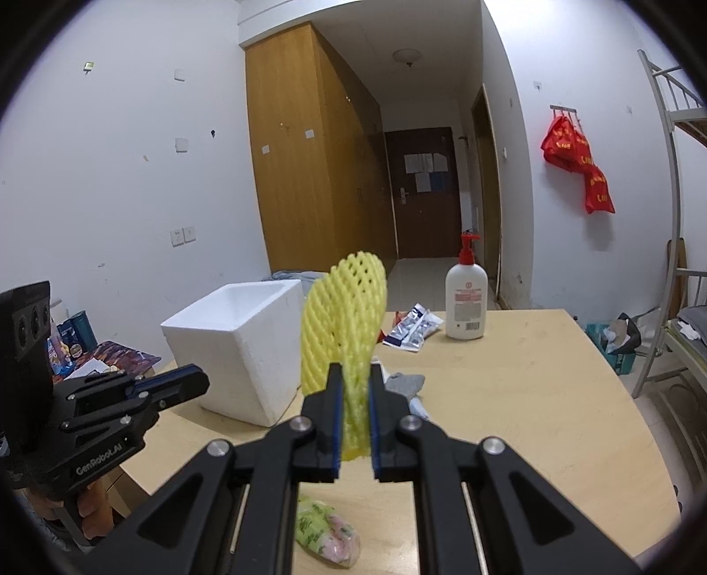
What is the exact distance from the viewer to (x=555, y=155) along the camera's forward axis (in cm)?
102.2

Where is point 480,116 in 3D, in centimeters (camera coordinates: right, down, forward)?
(134.6, -197.6, 216.8)

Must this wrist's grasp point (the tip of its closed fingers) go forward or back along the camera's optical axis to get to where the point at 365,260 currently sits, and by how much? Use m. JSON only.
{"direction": "forward", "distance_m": 0.019}

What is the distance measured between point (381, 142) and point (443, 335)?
12.292ft

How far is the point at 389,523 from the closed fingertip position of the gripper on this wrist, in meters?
0.194

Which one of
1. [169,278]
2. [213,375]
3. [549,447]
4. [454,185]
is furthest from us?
[454,185]

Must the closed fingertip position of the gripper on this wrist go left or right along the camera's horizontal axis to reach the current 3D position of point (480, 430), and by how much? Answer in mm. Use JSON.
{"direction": "right", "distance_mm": 159}

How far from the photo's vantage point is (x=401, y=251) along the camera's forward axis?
4.218m

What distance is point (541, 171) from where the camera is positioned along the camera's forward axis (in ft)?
3.802

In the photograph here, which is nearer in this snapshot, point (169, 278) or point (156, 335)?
point (156, 335)

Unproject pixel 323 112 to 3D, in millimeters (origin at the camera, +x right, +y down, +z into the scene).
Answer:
(-213, -1292, 1521)

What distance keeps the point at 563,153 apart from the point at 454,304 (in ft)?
4.460

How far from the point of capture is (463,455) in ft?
0.216

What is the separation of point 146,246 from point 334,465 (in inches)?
54.92

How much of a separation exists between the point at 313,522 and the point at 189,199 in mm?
1568

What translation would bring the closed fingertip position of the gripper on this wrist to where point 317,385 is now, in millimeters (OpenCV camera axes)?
(-20, 7, 5)

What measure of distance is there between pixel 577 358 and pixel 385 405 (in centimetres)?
48.0

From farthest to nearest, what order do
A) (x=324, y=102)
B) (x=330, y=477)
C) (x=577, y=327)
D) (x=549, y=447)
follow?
(x=324, y=102) → (x=577, y=327) → (x=549, y=447) → (x=330, y=477)

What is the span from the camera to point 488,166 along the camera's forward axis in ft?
7.927

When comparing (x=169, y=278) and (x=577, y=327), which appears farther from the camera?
(x=169, y=278)

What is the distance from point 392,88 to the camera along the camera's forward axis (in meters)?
2.827

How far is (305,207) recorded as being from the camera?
1.767 m

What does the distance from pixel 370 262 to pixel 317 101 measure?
1.871 metres

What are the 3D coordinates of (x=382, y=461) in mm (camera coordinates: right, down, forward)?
(8, 46, 67)

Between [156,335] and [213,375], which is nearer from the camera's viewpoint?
[213,375]

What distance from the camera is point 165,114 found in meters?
0.929

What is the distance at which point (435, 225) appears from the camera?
3.920 meters
